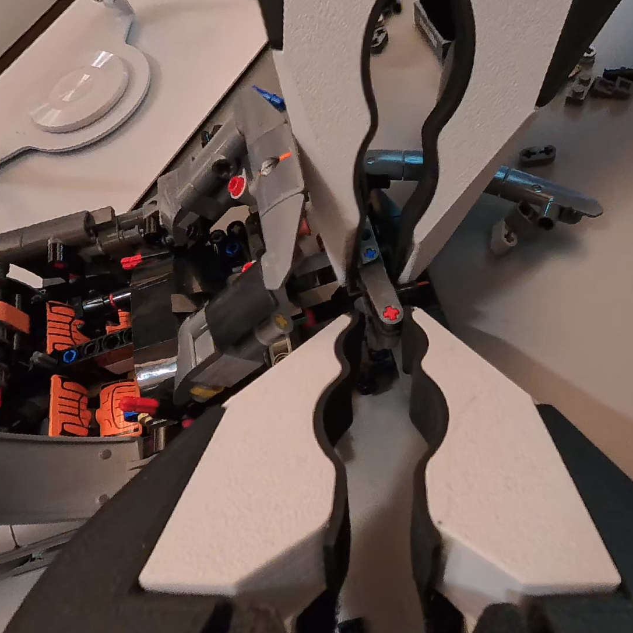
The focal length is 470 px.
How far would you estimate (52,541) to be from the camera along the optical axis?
0.156 metres

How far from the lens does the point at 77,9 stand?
0.371 m

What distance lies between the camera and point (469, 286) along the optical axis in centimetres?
18.7

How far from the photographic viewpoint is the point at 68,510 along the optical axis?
0.137 metres

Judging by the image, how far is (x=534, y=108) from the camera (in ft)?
0.376

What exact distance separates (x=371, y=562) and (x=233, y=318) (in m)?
0.094

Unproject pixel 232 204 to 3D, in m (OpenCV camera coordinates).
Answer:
(-0.025, -0.035, 0.165)

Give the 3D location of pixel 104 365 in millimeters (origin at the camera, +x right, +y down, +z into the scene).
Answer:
(-73, 20, 181)

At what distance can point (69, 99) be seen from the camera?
1.013ft

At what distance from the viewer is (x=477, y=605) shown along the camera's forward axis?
2.43 inches

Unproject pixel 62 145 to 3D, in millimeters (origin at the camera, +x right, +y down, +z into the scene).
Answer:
(-134, -90, 295)

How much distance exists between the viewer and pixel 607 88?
207mm

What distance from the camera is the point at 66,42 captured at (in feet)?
1.162
